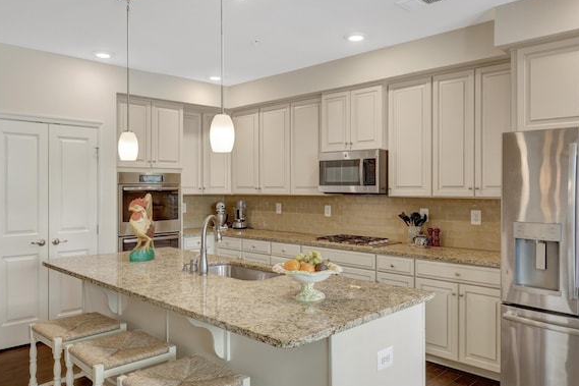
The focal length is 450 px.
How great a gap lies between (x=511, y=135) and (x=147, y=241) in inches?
100

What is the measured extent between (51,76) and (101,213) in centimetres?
136

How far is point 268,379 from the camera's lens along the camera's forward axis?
2010 millimetres

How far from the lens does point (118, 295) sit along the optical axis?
3.02 meters

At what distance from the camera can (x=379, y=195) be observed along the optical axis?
14.1ft

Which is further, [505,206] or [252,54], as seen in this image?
[252,54]

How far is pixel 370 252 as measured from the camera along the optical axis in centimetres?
386

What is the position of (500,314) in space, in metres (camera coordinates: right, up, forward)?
(1.39, -0.80, 2.94)

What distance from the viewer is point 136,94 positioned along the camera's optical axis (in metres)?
4.76

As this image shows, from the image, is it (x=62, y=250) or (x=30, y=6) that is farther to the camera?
(x=62, y=250)

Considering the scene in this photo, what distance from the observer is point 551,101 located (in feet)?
9.35

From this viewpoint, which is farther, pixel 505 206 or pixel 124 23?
pixel 124 23

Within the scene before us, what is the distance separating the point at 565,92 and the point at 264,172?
3.27m

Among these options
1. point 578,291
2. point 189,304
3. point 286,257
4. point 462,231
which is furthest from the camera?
point 286,257

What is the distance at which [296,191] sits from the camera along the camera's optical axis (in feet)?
16.4

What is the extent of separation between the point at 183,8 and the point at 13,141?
206cm

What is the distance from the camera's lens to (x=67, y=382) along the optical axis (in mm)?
2384

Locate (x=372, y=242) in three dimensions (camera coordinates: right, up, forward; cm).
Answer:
(77, -46, 415)

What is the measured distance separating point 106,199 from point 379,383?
3521 millimetres

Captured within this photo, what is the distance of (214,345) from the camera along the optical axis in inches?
85.6

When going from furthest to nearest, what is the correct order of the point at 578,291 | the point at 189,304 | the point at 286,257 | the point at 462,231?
the point at 286,257, the point at 462,231, the point at 578,291, the point at 189,304

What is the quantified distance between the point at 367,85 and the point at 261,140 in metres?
1.61

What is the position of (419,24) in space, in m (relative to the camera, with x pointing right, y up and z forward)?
(0.99, 1.28, 3.43)
